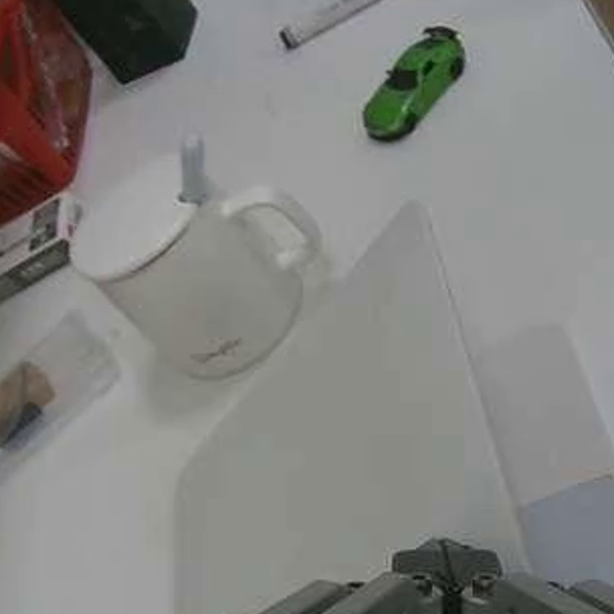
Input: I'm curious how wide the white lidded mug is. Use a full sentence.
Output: The white lidded mug measures 11.7 centimetres across.
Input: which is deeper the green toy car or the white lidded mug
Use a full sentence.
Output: Comparing how far the green toy car and the white lidded mug are from the camera, the farther is the green toy car.
